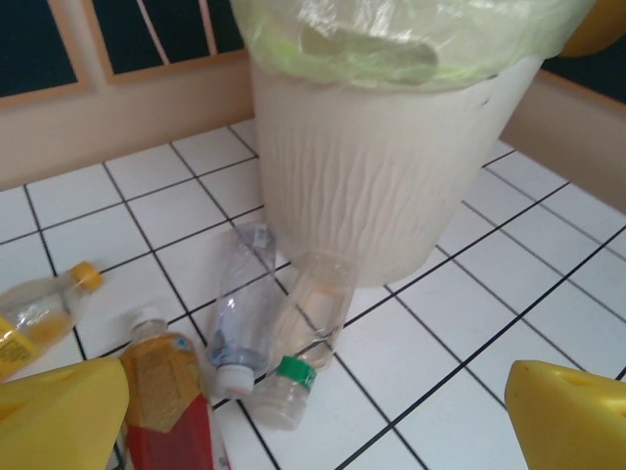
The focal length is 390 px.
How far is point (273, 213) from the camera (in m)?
0.42
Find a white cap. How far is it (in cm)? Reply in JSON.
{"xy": [236, 379], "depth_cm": 31.5}
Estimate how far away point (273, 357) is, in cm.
37.0
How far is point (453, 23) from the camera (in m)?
0.21
